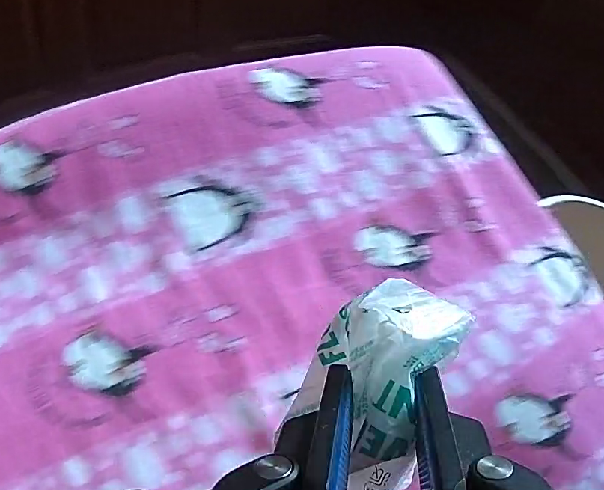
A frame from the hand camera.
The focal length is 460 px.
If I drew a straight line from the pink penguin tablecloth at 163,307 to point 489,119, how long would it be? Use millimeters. 1342 millimeters
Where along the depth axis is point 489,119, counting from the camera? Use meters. 1.338 meters
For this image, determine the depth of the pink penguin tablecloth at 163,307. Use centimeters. 25.8 centimeters
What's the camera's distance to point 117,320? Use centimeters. 25.0 centimeters
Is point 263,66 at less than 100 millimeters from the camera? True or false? false
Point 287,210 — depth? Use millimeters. 303 millimeters
